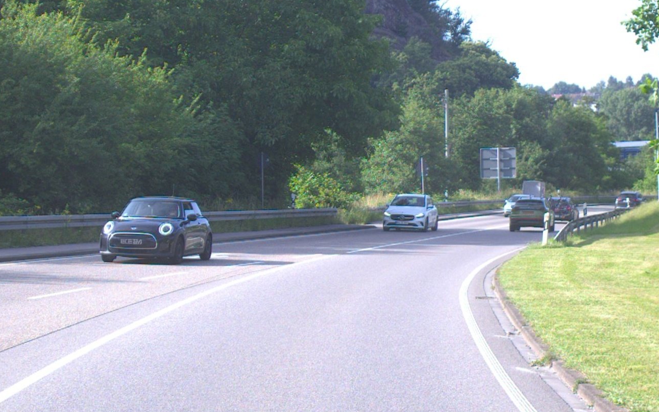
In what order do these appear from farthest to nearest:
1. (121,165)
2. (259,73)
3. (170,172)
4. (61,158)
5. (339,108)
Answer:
(339,108) → (259,73) → (170,172) → (121,165) → (61,158)

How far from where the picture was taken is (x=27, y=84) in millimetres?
46753

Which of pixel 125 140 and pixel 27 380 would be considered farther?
pixel 125 140

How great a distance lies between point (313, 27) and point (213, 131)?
969cm

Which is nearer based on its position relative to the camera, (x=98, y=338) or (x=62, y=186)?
(x=98, y=338)

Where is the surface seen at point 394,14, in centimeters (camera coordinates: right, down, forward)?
(255, -751, 6915)

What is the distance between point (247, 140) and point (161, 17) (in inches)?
221

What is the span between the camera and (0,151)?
41.7 meters

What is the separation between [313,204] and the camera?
69.8 meters

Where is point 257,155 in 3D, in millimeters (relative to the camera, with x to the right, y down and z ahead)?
(-2802, -1956, 68023)

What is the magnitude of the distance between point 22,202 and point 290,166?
93.8 feet

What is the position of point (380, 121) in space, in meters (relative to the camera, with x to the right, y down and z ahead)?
(1.97, -3.29, 68.59)

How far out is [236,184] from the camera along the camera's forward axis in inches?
2488

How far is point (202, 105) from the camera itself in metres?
55.6

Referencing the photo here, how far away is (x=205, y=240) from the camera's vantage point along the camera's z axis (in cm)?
3771

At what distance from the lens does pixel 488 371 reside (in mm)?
15186

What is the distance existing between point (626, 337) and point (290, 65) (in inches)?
1895

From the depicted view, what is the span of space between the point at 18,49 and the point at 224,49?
816 inches

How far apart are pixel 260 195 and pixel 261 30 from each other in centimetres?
935

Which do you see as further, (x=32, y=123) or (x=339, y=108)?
(x=339, y=108)

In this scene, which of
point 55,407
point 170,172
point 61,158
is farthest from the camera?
point 170,172

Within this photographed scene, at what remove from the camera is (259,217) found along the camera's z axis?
61648 millimetres

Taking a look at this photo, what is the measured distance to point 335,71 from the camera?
67.5m
